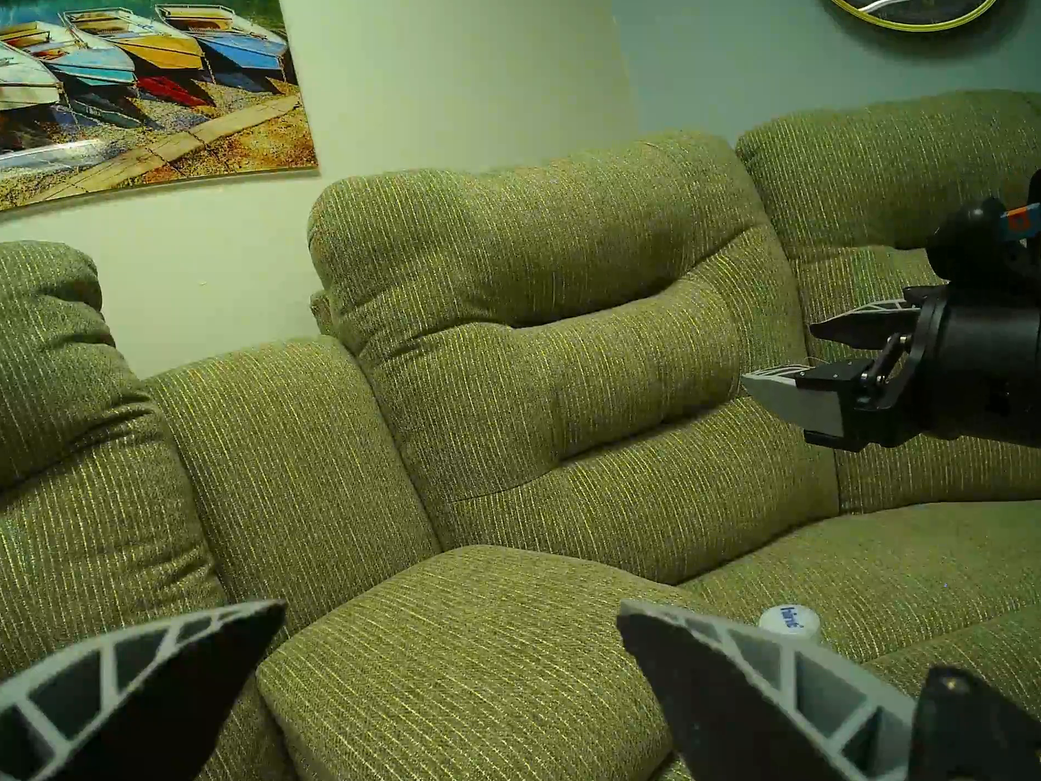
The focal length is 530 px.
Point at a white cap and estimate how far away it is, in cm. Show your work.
Pixel: (798, 620)
Opposite edges: (762, 614), (820, 623)
Apparent size = sqrt((820 - 762)^2 + (623 - 614)^2) = 59 px
True size ≈ 3.3 cm
Depth = focal length * true size / apparent size = 530 * 3.3 / 59 = 29.6 cm
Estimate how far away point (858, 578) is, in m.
0.57
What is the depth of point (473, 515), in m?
0.70
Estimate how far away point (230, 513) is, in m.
0.62
